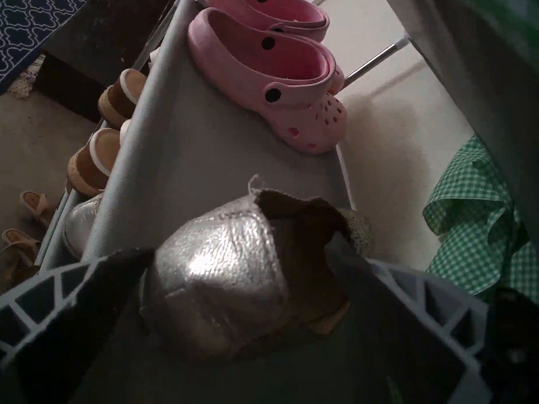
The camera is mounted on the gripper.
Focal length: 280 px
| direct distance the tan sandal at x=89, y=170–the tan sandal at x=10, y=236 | 52 centimetres. |
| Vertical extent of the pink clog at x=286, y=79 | 8 centimetres. |
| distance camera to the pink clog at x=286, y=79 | 27 centimetres. |
